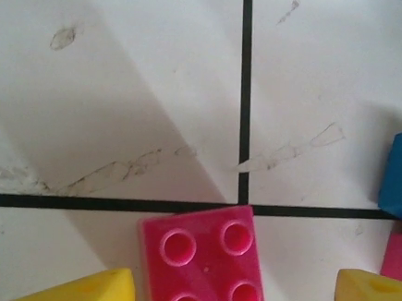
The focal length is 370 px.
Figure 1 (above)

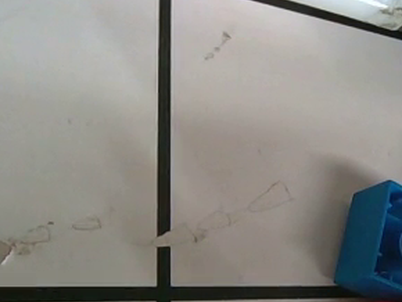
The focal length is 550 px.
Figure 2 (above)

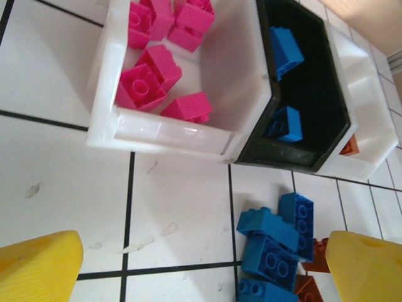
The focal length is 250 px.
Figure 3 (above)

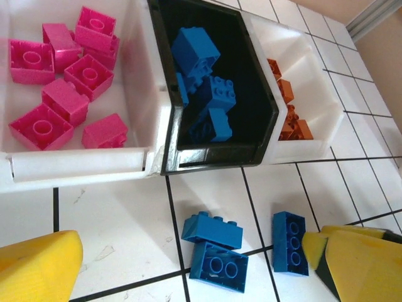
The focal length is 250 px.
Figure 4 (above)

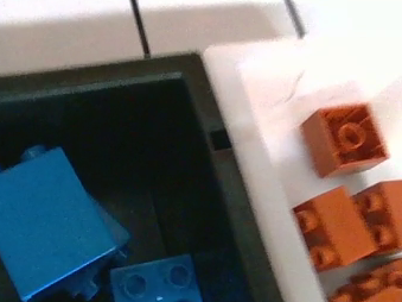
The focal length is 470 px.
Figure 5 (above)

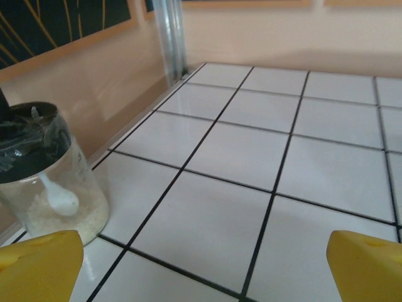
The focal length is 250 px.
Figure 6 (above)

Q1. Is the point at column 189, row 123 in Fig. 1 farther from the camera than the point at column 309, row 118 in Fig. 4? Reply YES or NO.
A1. NO.

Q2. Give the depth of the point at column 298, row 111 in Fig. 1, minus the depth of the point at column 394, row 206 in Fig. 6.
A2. -7.7 cm.

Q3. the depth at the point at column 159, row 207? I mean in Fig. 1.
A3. 11.8 cm.

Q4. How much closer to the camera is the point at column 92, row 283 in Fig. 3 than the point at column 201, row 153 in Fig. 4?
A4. 7.5 cm.

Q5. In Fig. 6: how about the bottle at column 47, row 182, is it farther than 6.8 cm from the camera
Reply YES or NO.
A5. YES.

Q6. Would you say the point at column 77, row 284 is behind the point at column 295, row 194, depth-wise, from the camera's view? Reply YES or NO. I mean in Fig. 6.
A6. NO.

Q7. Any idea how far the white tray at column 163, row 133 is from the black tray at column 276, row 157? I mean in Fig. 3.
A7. 12.0 cm.

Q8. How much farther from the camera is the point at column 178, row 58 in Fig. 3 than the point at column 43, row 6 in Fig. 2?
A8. 9.0 cm.

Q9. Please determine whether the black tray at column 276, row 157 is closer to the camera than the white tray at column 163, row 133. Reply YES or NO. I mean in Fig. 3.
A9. NO.

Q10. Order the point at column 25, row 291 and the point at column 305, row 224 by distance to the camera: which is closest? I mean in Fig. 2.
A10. The point at column 25, row 291.

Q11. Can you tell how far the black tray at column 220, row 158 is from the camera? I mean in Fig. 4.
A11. 24.9 cm.

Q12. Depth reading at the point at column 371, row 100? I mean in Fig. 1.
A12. 14.6 cm.

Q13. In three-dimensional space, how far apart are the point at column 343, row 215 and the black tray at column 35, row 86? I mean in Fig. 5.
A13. 14.1 cm.

